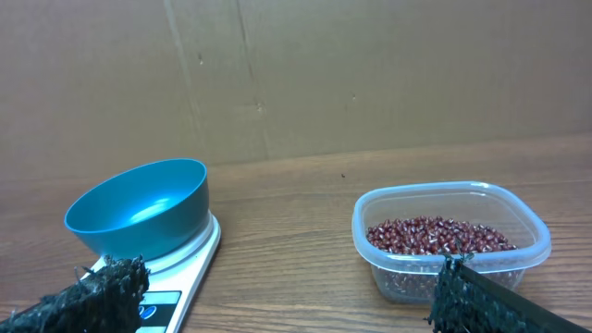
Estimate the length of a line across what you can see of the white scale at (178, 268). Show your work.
Actual size ≈ 6.4 cm
Opposite edges: (148, 260), (198, 284)
Size in the image = √((198 − 148)² + (284 − 260)²) = 55 px
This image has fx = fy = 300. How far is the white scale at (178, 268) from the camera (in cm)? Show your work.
Distance from the camera = focal length × actual size / size in the image = 300 × 6.4 / 55 = 34.9 cm
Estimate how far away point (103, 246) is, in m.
0.309
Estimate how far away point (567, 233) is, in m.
0.332
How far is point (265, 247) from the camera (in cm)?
39.4
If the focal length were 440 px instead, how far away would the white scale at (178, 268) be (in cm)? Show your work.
Distance from the camera = focal length × actual size / size in the image = 440 × 6.4 / 55 = 51.2 cm
